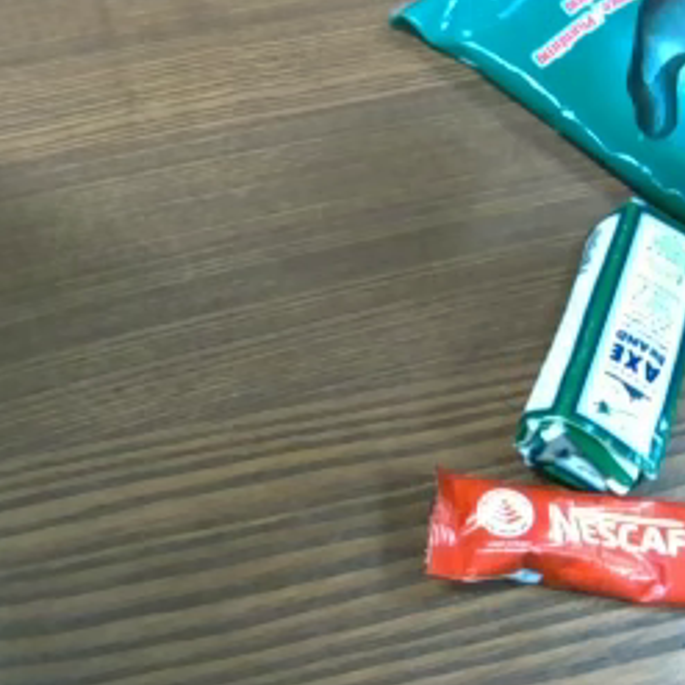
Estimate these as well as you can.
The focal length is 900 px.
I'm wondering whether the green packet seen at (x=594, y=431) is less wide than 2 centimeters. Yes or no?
No.
